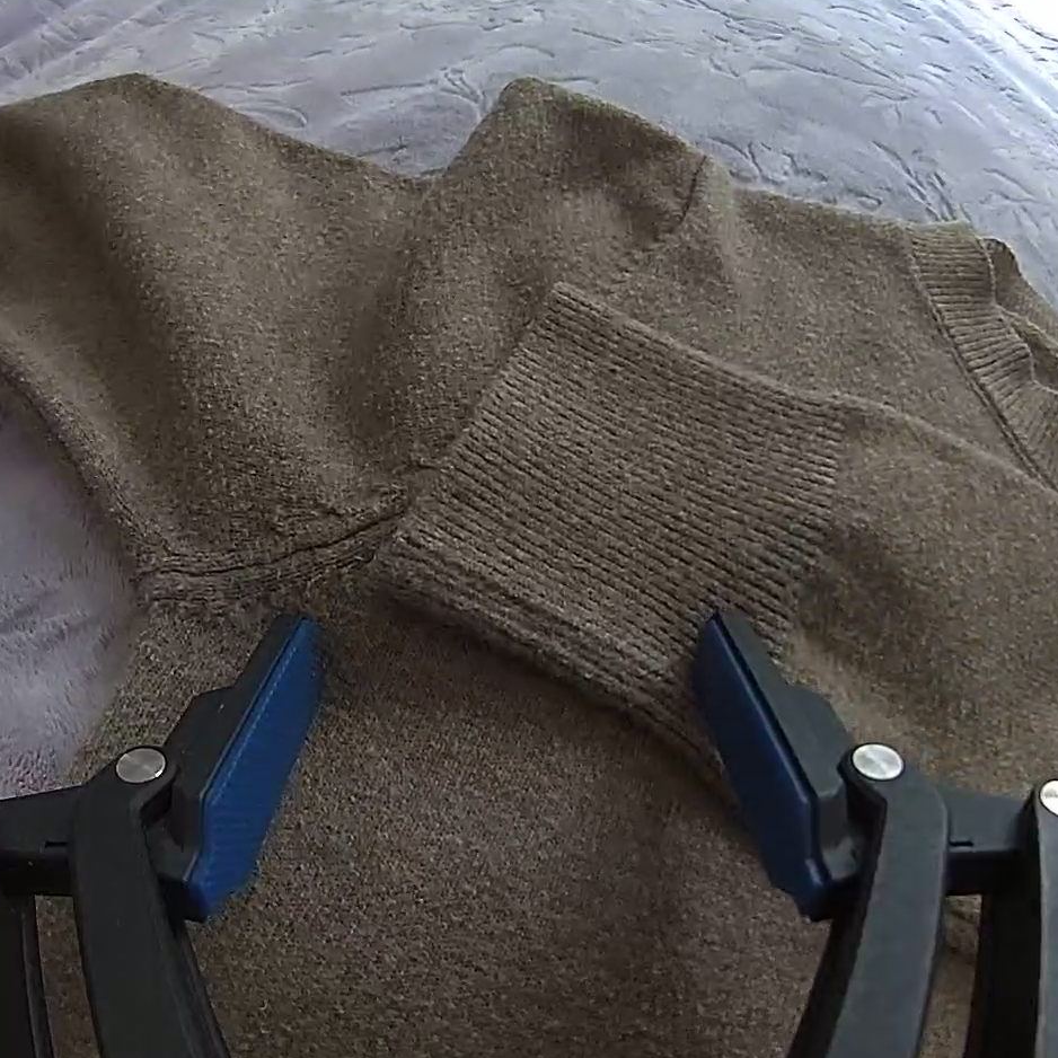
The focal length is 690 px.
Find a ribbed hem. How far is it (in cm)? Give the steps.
Position in the image: (626, 486)
Endpoints: (472, 420), (794, 596)
Size in the image = √((794 - 472)² + (596 - 420)²) = 367 px
Physical size ≈ 7.2 cm
Distance from the camera = focal length × physical size / size in the image = 690 × 7.2 / 367 = 13.5 cm
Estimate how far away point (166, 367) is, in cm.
13.6
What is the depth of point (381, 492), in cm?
12.9
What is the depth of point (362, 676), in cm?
11.6
